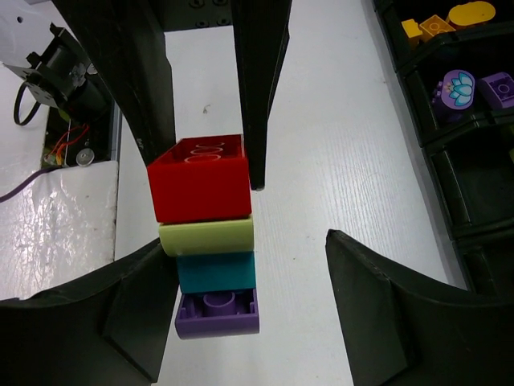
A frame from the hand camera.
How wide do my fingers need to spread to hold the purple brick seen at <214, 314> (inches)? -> 0.6in
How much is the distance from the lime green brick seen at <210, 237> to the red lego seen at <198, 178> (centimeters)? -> 2.1cm
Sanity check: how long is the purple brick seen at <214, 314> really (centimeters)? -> 3.1cm
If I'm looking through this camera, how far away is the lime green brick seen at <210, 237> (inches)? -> 4.3in
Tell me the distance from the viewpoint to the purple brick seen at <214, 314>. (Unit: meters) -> 0.124m
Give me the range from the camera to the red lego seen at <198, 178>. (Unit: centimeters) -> 10.1cm
